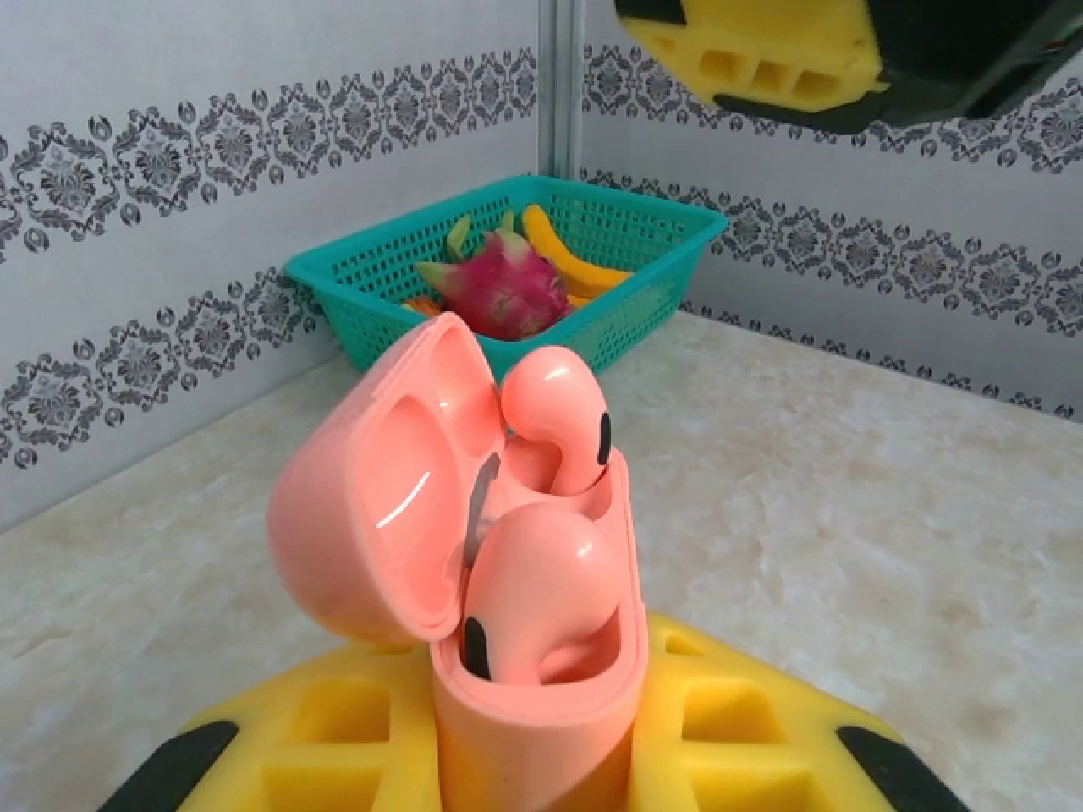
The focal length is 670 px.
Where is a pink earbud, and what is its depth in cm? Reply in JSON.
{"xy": [544, 591], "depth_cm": 6.1}
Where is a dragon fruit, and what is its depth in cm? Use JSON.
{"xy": [510, 295], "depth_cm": 55.2}
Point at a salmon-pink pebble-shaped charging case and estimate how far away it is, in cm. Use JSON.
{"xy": [369, 503], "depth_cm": 5.7}
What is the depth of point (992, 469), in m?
0.490
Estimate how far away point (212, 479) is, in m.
0.487
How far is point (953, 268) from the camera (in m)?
0.613
